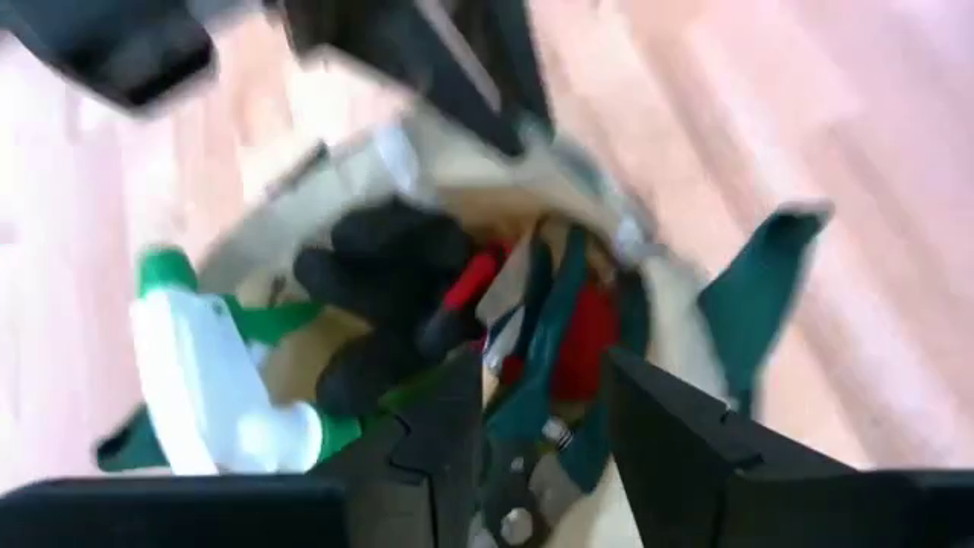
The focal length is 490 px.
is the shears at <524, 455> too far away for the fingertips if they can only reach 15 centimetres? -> No
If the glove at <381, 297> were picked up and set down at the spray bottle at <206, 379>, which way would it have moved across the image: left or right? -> Left
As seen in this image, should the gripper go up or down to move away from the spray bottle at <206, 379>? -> Up
